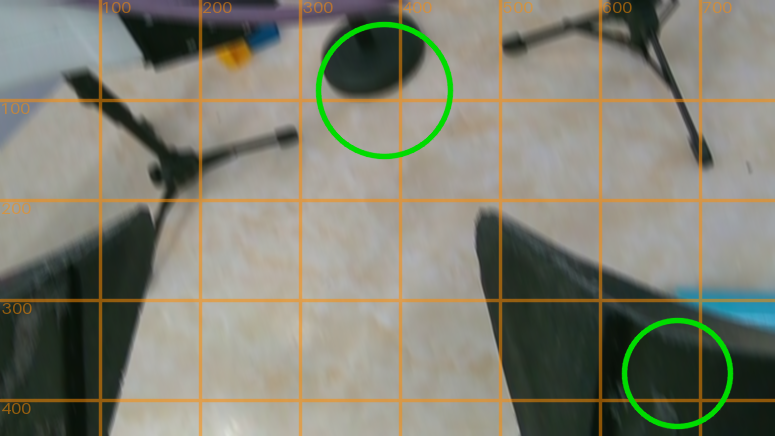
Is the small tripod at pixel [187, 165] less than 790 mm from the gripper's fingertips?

Yep.

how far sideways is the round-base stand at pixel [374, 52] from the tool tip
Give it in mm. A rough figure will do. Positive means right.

53

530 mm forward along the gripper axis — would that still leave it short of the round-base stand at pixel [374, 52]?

Nope.

